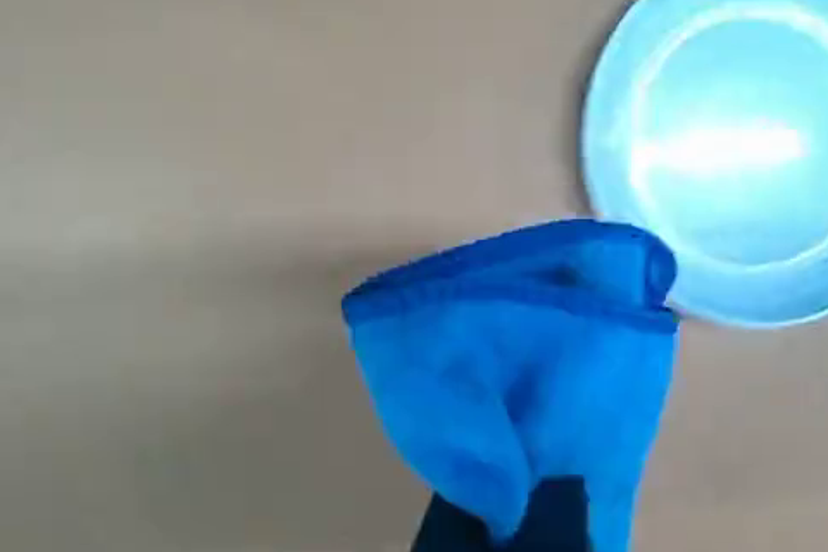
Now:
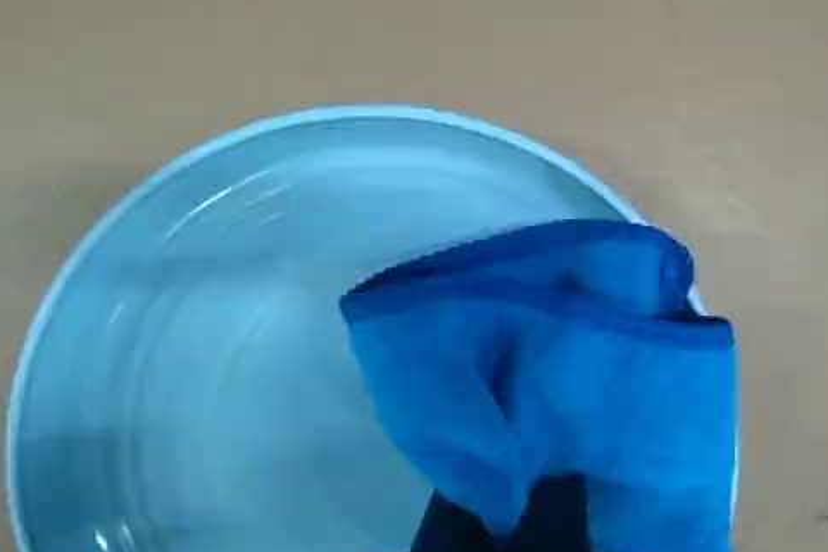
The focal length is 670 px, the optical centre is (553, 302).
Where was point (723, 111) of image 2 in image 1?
out of view
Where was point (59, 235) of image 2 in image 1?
[570, 39]
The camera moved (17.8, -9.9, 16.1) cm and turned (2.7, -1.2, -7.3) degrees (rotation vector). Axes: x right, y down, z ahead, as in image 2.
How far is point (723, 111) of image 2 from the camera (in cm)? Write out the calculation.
Same point in image 1: out of view, so can't triangulate
Depth ≈ 20.3 cm
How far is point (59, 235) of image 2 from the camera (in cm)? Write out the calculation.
Same point in image 1: (570, 39)
Lens distortion: small
Without the rotation = (570, 39) rotated by (-2.7, 1.2, 7.3) degrees = (614, 79)
Shift in x = 614 - 59 = 555 px
Pixels from centre = 614 - 553 = 61 px
Depth = (focal length * move right - pixels from centre * move ahead) / shift = (670 * 17.8 - 61 * 16.1) / 555 = (11926 - 982.1) / 555 = 10943.9 / 555 = 19.7 cm
